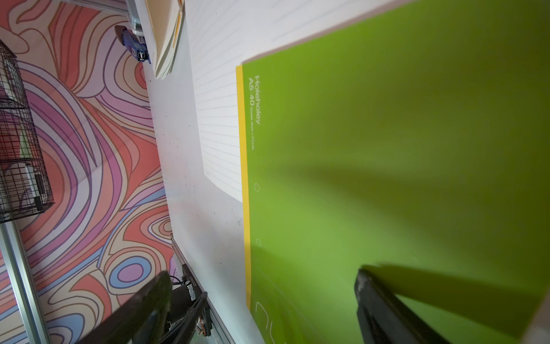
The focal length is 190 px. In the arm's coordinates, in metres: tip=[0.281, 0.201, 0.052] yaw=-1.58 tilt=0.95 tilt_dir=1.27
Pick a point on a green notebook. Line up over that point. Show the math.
Green notebook: at (394, 118)
Where the gripper would land: (319, 251)
Offset right in the image ≈ 0.032 m
Offset up in the image ≈ 0.073 m
Image right, in the arm's axes = (cos(yaw), sin(yaw)) = (cos(-1.58), sin(-1.58)) = (-0.009, -1.000)
Image up, in the arm's axes = (-sin(yaw), cos(yaw)) = (1.000, -0.009)
Move = offset right × image right + offset up × image up = 0.032 × (-0.009, -1.000) + 0.073 × (1.000, -0.009) = (0.073, -0.033) m
Goal = tip + move = (0.281, 0.201) + (0.073, -0.033) = (0.354, 0.168) m
Distance to move = √(0.073² + (-0.033)²) = 0.080 m
Lined up to begin with (within 0.02 m)? 0.080 ≥ 0.02, so no
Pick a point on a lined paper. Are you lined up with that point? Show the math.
Lined paper: at (235, 30)
Where the gripper would land: (319, 251)
Offset right in the image ≈ -0.085 m
Offset up in the image ≈ 0.137 m
Image right, in the arm's axes = (cos(yaw), sin(yaw)) = (cos(-1.58), sin(-1.58)) = (-0.009, -1.000)
Image up, in the arm's axes = (-sin(yaw), cos(yaw)) = (1.000, -0.009)
Move = offset right × image right + offset up × image up = -0.085 × (-0.009, -1.000) + 0.137 × (1.000, -0.009) = (0.138, 0.084) m
Goal = tip + move = (0.281, 0.201) + (0.138, 0.084) = (0.419, 0.285) m
Distance to move = √(0.138² + 0.084²) = 0.162 m
Lined up (within 0.02 m)? 0.162 ≥ 0.02, so no
